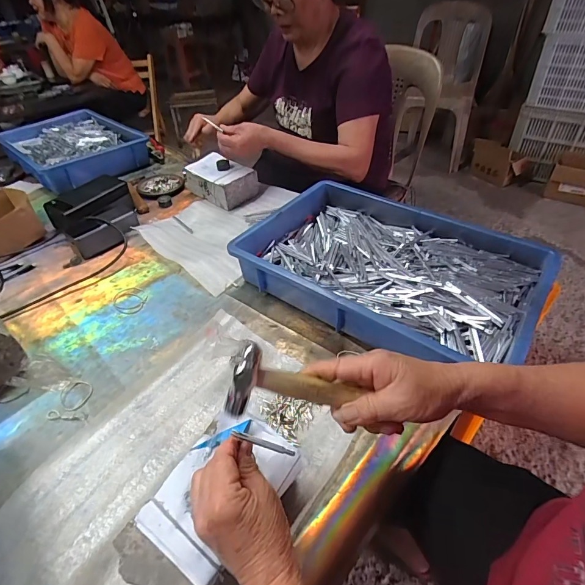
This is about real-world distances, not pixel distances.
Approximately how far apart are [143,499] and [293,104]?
88.6 cm

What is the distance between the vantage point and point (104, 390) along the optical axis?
482 millimetres

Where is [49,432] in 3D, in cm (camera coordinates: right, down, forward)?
(-29.1, 16.6, 44.2)

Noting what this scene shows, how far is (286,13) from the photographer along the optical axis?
0.722 m

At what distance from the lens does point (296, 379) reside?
0.311 meters

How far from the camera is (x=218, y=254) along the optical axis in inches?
26.21

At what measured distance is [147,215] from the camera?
0.785 m

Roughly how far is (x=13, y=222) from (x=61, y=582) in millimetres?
598

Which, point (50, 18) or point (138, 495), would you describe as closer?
point (138, 495)

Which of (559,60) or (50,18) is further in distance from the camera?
(50,18)

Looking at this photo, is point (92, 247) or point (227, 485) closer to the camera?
point (227, 485)

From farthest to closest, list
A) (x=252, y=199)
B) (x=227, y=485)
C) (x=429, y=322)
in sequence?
1. (x=252, y=199)
2. (x=429, y=322)
3. (x=227, y=485)

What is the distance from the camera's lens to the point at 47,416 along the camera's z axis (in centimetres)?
45.4

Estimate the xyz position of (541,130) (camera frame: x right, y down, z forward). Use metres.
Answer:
(1.051, -0.688, 1.526)

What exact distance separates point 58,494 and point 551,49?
1.887 m

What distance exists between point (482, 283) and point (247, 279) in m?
0.364

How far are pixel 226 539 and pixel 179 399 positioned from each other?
8.35 inches

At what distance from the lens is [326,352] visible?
520 mm

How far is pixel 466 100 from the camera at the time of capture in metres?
1.603

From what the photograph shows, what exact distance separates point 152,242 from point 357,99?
558 millimetres

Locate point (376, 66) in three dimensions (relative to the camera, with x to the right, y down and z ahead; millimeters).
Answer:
(180, -488, 768)

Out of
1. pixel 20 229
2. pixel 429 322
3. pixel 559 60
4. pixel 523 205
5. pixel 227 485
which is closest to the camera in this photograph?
pixel 227 485

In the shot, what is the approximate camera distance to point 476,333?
0.477 m
